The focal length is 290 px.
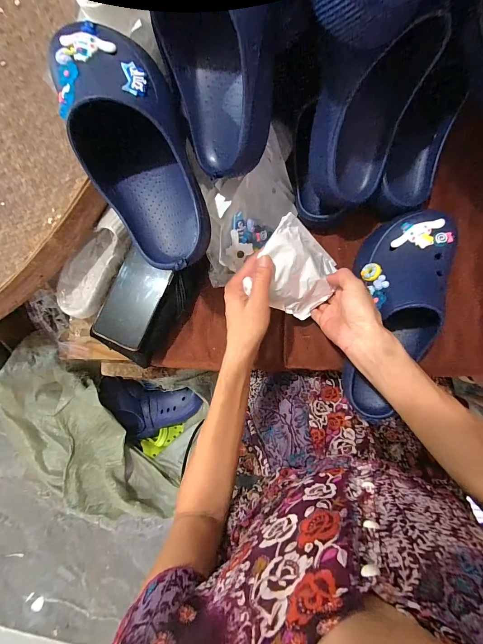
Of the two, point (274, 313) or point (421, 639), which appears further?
point (274, 313)

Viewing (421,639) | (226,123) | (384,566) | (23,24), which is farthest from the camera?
(23,24)

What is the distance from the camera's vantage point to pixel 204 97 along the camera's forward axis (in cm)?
32.7

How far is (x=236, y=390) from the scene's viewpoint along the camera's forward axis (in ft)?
1.152

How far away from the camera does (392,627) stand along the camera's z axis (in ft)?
0.550

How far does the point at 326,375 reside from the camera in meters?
0.551

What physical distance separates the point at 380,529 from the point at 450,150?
47.1 cm

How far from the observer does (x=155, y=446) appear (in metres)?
1.034

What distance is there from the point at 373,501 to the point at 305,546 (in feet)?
0.309

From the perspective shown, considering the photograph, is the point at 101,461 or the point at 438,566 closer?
the point at 438,566

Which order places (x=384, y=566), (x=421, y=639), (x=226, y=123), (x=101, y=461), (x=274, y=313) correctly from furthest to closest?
(x=101, y=461), (x=274, y=313), (x=226, y=123), (x=384, y=566), (x=421, y=639)

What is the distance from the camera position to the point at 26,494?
4.534 ft

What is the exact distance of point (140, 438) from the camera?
3.308 ft

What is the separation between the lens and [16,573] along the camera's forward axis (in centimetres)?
143.8

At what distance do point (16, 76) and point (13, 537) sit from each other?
188.9 cm

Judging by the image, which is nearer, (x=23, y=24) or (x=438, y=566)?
(x=438, y=566)

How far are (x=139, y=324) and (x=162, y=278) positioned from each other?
7.7 cm

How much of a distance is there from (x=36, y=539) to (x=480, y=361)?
1.922m

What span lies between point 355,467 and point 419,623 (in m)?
0.167

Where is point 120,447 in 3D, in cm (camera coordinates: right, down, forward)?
(-38.7, 40.2, 94.2)

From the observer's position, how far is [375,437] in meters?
0.436

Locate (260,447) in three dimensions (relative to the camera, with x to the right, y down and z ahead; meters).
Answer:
(0.031, 0.205, 0.479)

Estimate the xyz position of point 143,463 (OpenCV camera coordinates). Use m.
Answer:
(-0.335, 0.483, 1.002)
